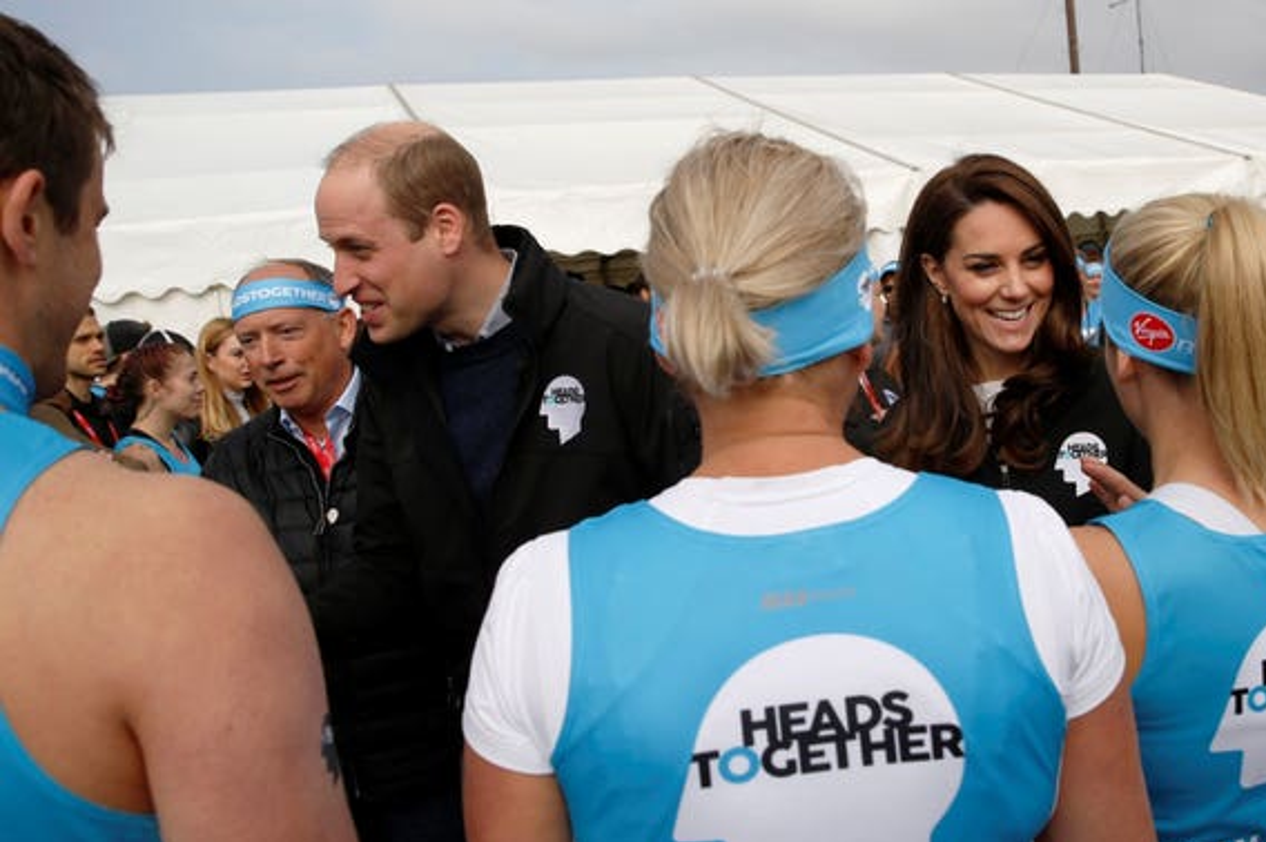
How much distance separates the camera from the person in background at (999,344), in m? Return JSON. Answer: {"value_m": 2.25}
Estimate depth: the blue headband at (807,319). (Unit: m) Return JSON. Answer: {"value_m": 1.40}
